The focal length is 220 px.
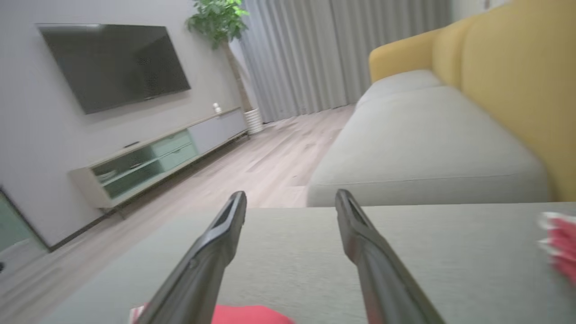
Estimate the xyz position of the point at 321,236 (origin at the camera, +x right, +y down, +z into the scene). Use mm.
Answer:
(55, 95, 369)

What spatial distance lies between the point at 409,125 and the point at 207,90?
3059mm

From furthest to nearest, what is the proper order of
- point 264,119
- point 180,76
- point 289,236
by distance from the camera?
point 264,119
point 180,76
point 289,236

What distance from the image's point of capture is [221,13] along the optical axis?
2.933m

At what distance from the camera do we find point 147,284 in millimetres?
396

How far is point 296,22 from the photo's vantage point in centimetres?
338.7

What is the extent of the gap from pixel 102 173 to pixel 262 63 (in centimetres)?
308.3

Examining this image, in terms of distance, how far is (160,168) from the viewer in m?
2.164

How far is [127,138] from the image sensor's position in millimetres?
2181

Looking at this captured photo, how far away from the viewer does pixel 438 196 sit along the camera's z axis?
501mm

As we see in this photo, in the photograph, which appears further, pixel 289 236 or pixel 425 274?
pixel 289 236

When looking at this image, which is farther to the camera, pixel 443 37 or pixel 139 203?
pixel 139 203

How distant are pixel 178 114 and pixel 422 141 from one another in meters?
2.812

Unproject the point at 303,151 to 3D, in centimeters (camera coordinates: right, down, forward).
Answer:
(14.5, -26.4, 207.9)

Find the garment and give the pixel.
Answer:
(252,315)

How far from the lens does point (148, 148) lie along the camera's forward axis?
2.097 meters

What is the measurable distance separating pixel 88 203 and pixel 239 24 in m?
2.896

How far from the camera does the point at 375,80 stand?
2599 millimetres
